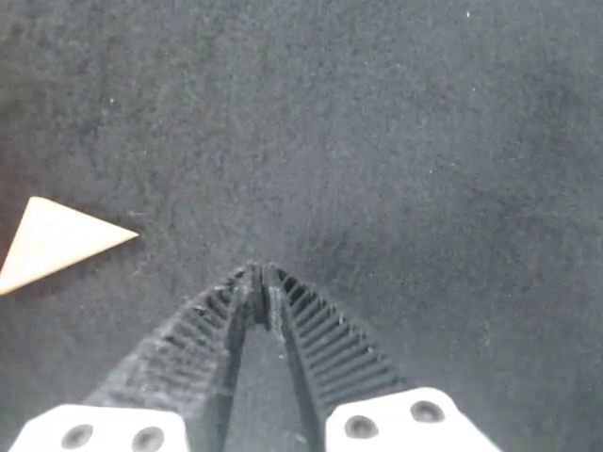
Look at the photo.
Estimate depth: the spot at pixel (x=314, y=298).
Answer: About 11 centimeters from the camera.
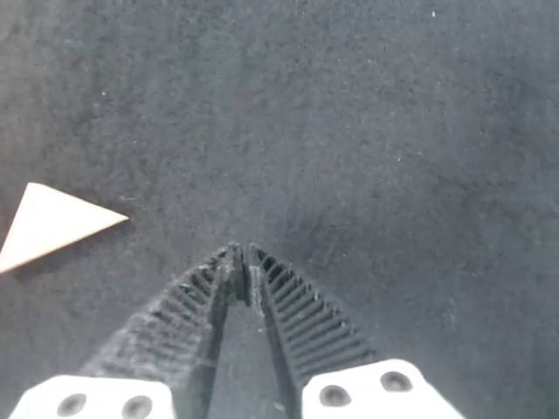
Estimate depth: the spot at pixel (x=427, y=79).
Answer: About 17 centimeters from the camera.
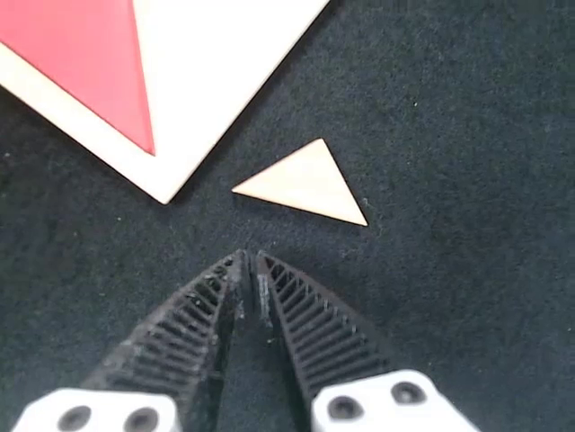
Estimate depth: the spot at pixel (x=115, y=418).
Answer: About 7 centimeters from the camera.
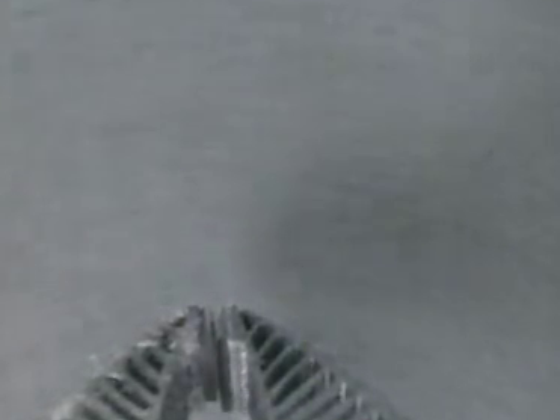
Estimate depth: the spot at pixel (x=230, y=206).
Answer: About 15 centimeters from the camera.
